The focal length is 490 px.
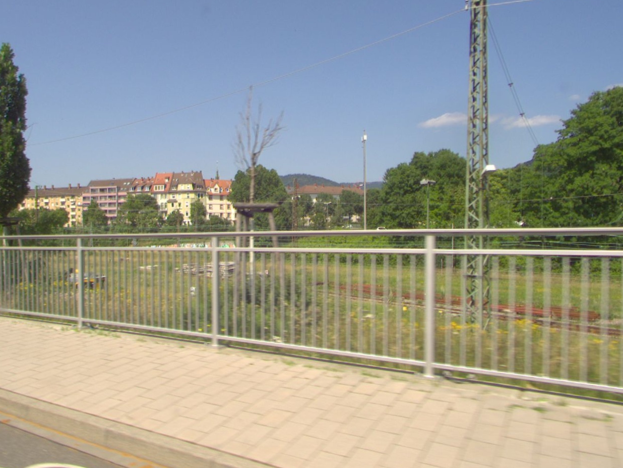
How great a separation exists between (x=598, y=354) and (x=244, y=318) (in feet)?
108

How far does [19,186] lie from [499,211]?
7952cm

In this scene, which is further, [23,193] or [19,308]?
[23,193]

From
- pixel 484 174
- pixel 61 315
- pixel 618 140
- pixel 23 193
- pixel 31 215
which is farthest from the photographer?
pixel 618 140

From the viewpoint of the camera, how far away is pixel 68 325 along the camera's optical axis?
6.97 metres

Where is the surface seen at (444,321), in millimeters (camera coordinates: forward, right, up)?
(42042, 10564, -6820)

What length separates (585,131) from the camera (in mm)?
74005

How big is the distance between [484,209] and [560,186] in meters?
63.0

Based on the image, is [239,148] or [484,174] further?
[484,174]

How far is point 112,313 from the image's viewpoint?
25.5 feet

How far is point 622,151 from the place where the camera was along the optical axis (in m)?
74.7

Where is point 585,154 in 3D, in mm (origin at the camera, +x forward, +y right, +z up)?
(72377, 36624, 10355)

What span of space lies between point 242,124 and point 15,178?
21.1ft

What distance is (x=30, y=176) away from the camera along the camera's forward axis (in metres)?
11.0

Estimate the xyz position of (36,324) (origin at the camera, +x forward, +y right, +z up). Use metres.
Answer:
(6.97, -4.13, -1.31)

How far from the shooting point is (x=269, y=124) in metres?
7.73

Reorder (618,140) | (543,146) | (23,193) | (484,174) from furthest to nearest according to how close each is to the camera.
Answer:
(543,146)
(618,140)
(484,174)
(23,193)

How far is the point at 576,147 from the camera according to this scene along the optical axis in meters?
73.0

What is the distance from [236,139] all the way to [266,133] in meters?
0.59

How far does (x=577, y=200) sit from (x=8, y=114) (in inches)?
2981

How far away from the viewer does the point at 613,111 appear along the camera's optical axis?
75.8m

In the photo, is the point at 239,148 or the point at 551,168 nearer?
the point at 239,148

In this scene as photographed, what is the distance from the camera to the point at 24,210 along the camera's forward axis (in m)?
12.1
